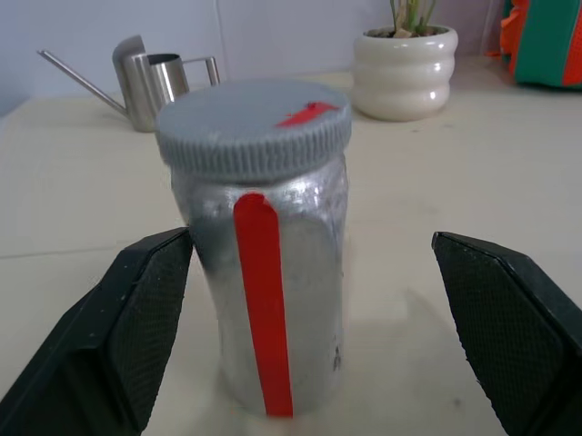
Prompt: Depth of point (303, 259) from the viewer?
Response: 8.9cm

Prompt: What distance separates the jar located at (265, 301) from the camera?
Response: 9.4cm

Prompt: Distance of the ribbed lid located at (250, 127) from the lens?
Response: 7.8cm

